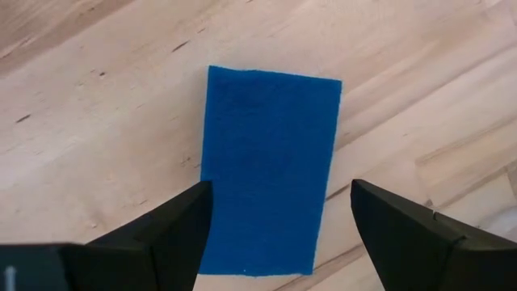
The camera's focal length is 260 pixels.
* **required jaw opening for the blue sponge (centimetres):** 6.3
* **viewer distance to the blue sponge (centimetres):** 12.3
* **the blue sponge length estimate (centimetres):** 10.5
